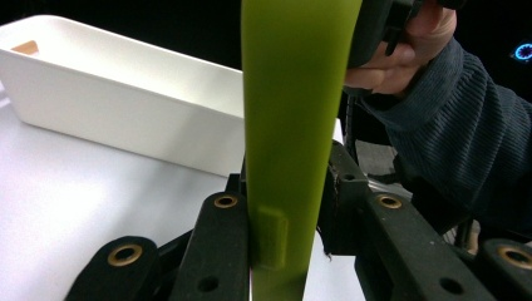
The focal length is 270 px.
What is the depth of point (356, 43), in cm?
7.5
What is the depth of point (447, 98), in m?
0.222
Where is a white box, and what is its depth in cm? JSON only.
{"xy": [117, 92], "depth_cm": 25.7}
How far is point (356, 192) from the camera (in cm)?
7.9
